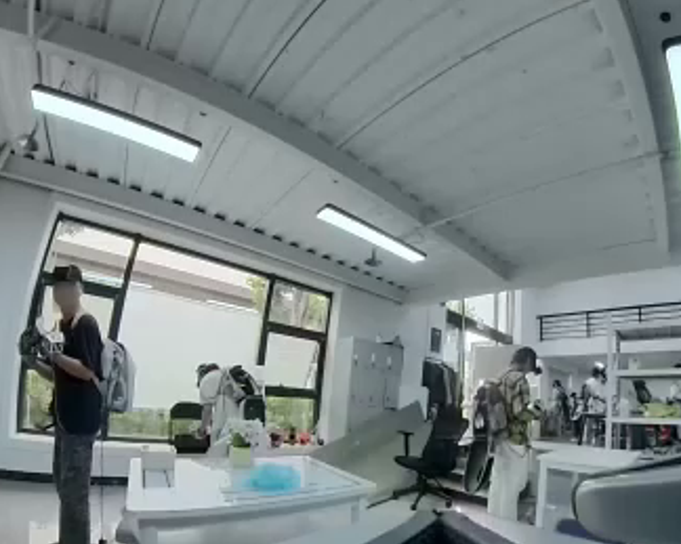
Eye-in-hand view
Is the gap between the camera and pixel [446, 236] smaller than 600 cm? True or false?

True.

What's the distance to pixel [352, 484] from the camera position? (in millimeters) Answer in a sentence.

In this image, the depth of pixel [352, 484] is roughly 1007 mm.

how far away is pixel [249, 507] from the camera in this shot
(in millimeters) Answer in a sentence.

The distance from the camera to pixel [249, 507] is 760 mm.

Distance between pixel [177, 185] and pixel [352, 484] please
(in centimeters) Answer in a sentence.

The Euclidean distance from pixel [177, 185] to pixel [352, 484] measures 322.6 cm.

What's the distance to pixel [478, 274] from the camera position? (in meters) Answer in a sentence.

The range from the camera to pixel [478, 274] is 4.078 m.

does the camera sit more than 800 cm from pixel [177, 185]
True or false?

False.

